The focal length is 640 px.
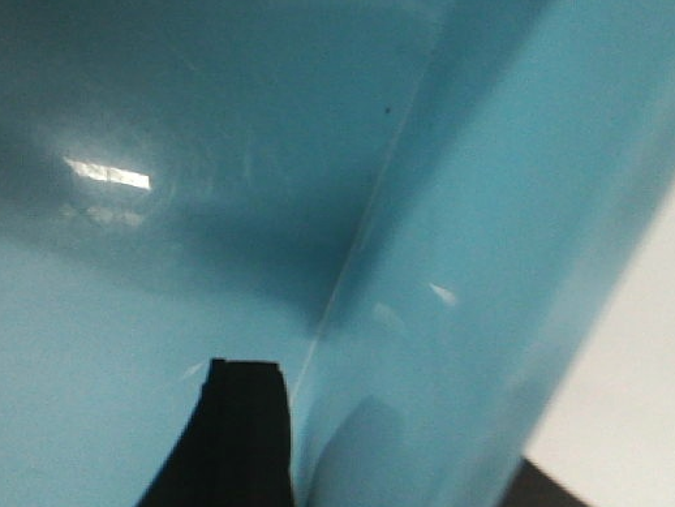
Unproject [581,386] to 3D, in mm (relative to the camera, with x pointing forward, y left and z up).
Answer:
(192, -71, -39)

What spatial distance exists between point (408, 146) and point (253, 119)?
0.030m

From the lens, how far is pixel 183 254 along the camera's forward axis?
0.421 feet

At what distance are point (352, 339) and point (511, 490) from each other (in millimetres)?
44

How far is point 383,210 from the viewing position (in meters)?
0.122

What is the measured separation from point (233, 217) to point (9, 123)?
0.144 feet

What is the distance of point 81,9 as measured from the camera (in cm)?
11.1

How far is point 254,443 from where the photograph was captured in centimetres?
8.9

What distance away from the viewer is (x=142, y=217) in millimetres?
125

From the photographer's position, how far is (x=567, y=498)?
0.256ft

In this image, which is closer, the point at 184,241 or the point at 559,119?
the point at 559,119

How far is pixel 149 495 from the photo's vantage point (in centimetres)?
7.7

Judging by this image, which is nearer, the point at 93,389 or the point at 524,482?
the point at 524,482

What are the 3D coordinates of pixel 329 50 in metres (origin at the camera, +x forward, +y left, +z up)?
(0.117, 0.002, 0.037)

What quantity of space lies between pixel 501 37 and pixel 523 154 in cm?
3.1

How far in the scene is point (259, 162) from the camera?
124mm

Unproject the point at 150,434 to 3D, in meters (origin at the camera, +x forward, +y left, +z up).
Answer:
(0.140, 0.040, -0.039)

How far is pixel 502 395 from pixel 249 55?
0.258 ft

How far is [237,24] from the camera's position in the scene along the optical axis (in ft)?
0.373

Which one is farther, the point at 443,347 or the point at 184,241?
the point at 184,241

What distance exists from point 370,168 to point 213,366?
0.048 metres
